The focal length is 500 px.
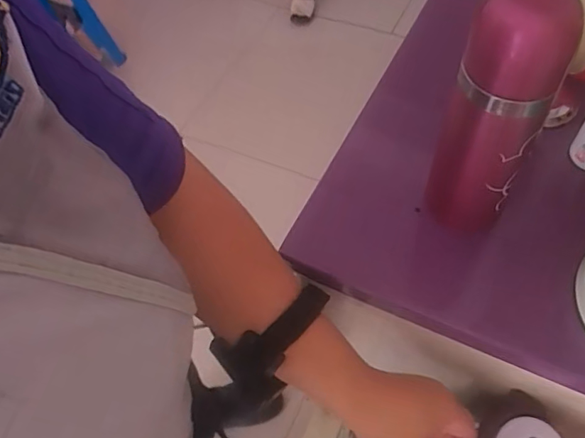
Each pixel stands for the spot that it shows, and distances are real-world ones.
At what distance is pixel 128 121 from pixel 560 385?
14.60 inches

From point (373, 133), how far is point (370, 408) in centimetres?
27.1

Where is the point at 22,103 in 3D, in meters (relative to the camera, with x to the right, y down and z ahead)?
(-0.101, -0.044, 0.208)

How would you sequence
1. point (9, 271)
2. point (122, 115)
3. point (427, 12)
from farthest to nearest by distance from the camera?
point (427, 12), point (122, 115), point (9, 271)

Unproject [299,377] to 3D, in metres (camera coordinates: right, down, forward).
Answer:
(0.008, 0.118, 0.373)

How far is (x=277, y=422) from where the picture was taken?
1248 millimetres

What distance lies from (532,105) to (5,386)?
0.296 m

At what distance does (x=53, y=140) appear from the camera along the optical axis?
0.213 m

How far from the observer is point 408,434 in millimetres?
366

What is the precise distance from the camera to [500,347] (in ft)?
1.190

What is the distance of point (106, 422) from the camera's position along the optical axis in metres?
0.219

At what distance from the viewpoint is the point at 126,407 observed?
0.226 metres

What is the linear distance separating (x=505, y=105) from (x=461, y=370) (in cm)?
26.0

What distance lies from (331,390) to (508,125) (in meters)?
0.224

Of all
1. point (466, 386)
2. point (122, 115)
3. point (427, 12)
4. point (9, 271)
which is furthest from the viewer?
point (427, 12)

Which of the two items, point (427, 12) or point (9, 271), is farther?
point (427, 12)

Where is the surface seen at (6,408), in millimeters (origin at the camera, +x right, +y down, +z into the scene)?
(-98, 67, 188)

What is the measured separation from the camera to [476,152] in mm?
340

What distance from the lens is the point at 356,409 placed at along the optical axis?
0.366 m

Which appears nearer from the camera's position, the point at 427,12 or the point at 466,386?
the point at 466,386

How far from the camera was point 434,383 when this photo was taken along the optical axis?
1.329ft

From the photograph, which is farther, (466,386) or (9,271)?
(466,386)

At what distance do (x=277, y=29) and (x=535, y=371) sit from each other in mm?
2104
